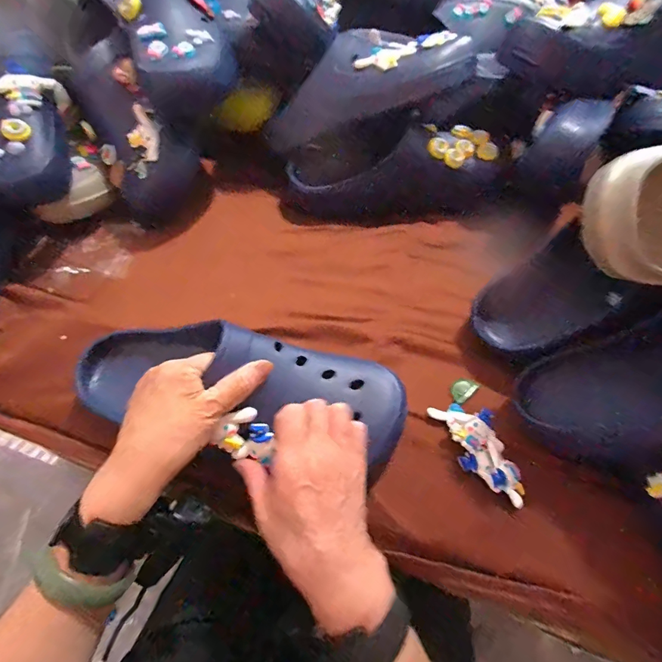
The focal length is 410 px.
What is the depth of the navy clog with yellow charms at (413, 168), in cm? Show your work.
Opposite edges: (286, 185), (509, 160)
Physical size ≈ 28.4 cm
Size in pixels = √((509 - 286)² + (185 - 160)²) = 224 px
Distance from the camera = focal length × physical size / size in pixels = 410 × 28.4 / 224 = 52.0 cm
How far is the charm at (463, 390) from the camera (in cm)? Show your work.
Opposite edges: (453, 402), (474, 381)
Physical size ≈ 3.1 cm
Size in pixels = √((474 - 453)² + (402 - 381)²) = 30 px
Distance from the camera = focal length × physical size / size in pixels = 410 × 3.1 / 30 = 42.4 cm
